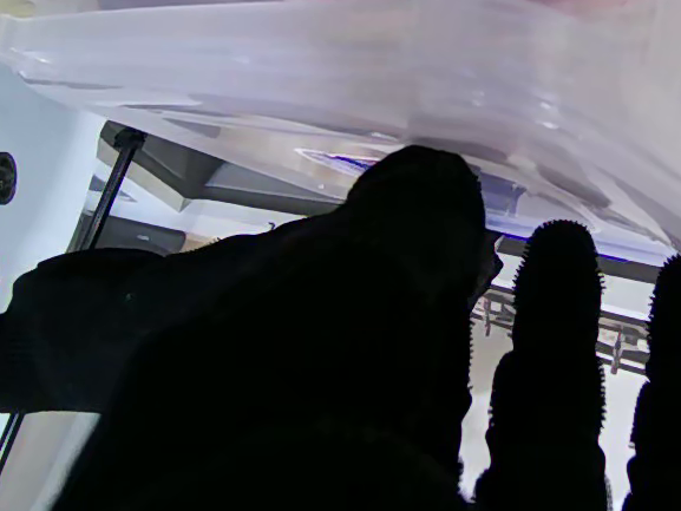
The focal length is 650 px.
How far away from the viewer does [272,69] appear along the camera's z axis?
12.3 centimetres

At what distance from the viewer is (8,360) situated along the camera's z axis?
0.25 metres

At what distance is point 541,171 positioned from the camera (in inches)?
4.50

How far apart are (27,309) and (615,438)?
1.338 feet

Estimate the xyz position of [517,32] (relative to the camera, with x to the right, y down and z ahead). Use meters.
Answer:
(0.026, -0.033, 0.090)

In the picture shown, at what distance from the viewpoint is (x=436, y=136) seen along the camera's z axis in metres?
0.11

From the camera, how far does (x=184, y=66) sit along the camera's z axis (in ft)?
0.47

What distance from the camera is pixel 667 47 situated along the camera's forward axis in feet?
0.36

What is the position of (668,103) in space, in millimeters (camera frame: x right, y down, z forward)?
(62, -29, 112)

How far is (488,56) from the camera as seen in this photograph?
0.09 m

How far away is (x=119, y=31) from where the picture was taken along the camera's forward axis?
15.8 cm

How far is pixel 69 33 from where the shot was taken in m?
0.18

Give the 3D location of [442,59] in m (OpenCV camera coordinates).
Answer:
(0.015, -0.029, 0.092)
